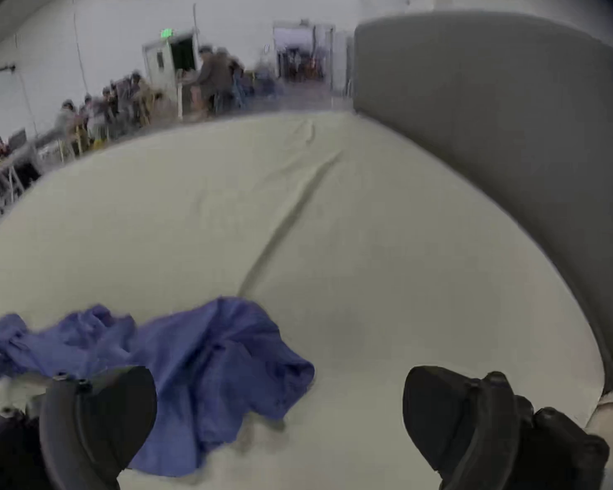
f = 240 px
Along the camera's viewing axis, the surface at (339, 408) is 179 millimetres out.
The distance of the surface at (350, 302) from the surface at (210, 160) is about 481 millimetres.
In camera coordinates, the surface at (188, 231) has a depth of 336 millimetres.
The camera sees the surface at (350, 302) at a depth of 263 millimetres.
Between the surface at (100, 247) and the surface at (210, 160), the one closer to the camera is the surface at (100, 247).
From the viewpoint of this photo, the surface at (433, 75) is 554 millimetres away.
The camera is separated from the surface at (163, 180) by 463 millimetres.
